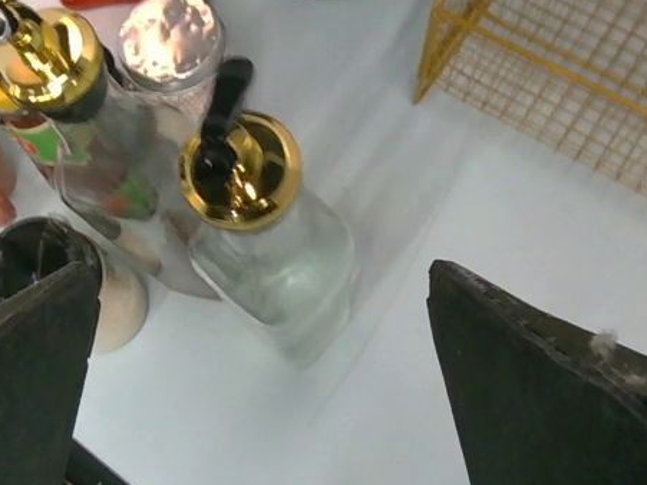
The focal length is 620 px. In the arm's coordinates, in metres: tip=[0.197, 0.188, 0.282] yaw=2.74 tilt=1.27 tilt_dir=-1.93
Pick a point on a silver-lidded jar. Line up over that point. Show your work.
Silver-lidded jar: at (171, 32)
Where the gripper would land: (321, 387)
Gap right in the image: about -0.065 m
Gap up in the image: about 0.166 m
Image right, in the arm's axes = (cos(yaw), sin(yaw)) = (cos(2.74), sin(2.74)) = (-0.920, 0.391)
Image up, in the arm's axes = (-sin(yaw), cos(yaw)) = (-0.391, -0.920)
Move = gap right * image right + gap up * image up = -0.065 * (-0.920, 0.391) + 0.166 * (-0.391, -0.920) = (-0.005, -0.178) m
New position = tip + move = (0.197, 0.188) + (-0.005, -0.178) = (0.192, 0.010) m
Distance to move = sqrt((-0.005)^2 + (-0.178)^2) = 0.178 m
Lined up to begin with (within 0.02 m)? 0.178 >= 0.02, so no
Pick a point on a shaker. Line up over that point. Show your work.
Shaker: at (273, 247)
Where the gripper would land: (321, 387)
Gap right in the image: about -0.002 m
Gap up in the image: about 0.019 m
Image right, in the arm's axes = (cos(yaw), sin(yaw)) = (cos(2.74), sin(2.74)) = (-0.920, 0.391)
Image up, in the arm's axes = (-sin(yaw), cos(yaw)) = (-0.391, -0.920)
Move = gap right * image right + gap up * image up = -0.002 * (-0.920, 0.391) + 0.019 * (-0.391, -0.920) = (-0.006, -0.018) m
New position = tip + move = (0.197, 0.188) + (-0.006, -0.018) = (0.191, 0.170) m
Distance to move = sqrt((-0.006)^2 + (-0.018)^2) = 0.019 m
Lined up to begin with (within 0.02 m)? 0.019 < 0.02, so yes
